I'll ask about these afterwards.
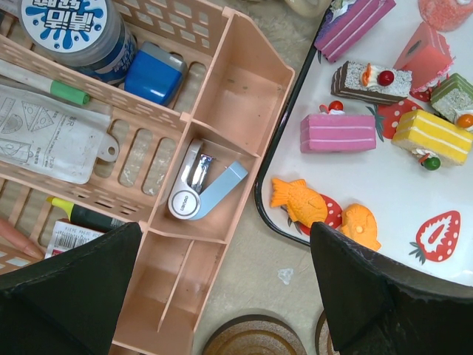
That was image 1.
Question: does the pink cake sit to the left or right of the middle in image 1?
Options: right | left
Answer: right

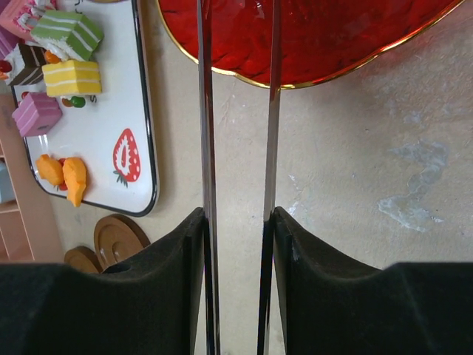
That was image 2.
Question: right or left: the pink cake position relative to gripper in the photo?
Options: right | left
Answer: left

